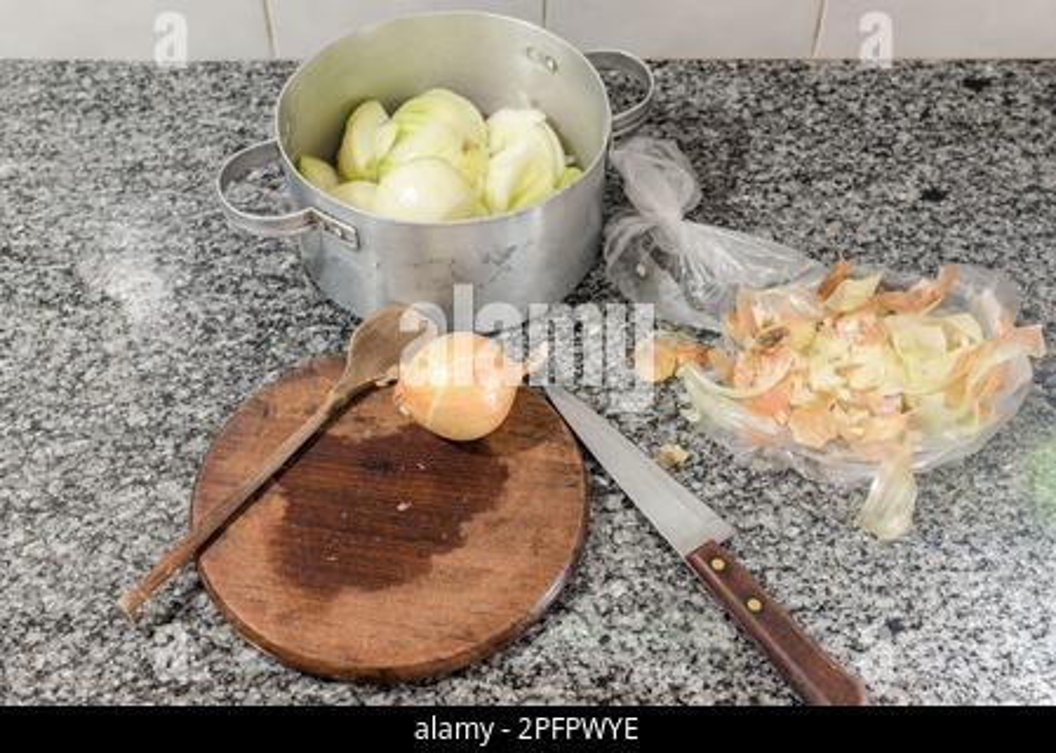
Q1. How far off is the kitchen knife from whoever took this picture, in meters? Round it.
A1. In this image, the depth of the kitchen knife is roughly 1.1 m.

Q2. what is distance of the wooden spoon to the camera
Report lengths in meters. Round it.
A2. The wooden spoon lies at roughly 1.2 m from the camera.

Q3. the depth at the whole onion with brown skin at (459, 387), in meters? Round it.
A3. In this image, the depth of the whole onion with brown skin at (459, 387) is roughly 1.2 m.

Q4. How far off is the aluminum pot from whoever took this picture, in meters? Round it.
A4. The depth of the aluminum pot is 1.2 m.

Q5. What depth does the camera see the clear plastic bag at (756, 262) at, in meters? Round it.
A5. Looking through the camera, the clear plastic bag at (756, 262) is about 1.3 m away.

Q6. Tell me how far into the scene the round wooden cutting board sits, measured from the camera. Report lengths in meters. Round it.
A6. From where the picture was taken, the round wooden cutting board is about 1.1 m away.

